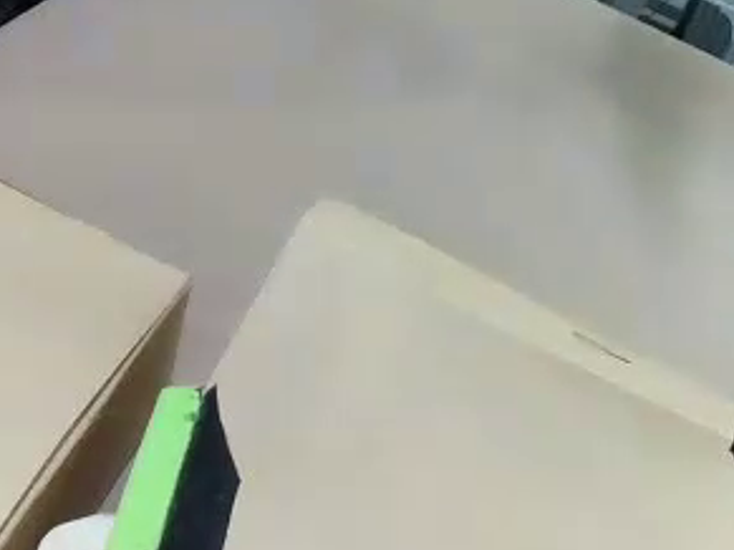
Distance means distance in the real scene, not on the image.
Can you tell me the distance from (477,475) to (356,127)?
291 mm

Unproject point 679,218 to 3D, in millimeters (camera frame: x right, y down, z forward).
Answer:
(227, -38, 639)

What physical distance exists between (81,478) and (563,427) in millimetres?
256

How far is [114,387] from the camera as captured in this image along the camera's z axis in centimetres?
32.5

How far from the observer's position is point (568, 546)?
0.414 metres

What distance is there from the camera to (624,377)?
20.02 inches

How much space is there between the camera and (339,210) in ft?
1.821

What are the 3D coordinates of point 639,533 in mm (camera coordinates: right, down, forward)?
(131, 130, 426)

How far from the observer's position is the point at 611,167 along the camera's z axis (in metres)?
0.667

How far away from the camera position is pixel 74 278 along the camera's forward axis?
1.148ft

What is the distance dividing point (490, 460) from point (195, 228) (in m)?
0.213

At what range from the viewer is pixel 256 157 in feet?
1.921

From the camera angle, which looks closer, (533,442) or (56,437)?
(56,437)

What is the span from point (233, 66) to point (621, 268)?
12.39 inches

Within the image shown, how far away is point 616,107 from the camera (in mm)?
740

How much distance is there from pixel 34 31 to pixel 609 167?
445 mm

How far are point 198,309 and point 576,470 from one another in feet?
0.695

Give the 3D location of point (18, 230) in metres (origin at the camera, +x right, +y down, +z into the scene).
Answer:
(-0.144, -0.015, 0.361)

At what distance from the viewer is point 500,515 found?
420 millimetres
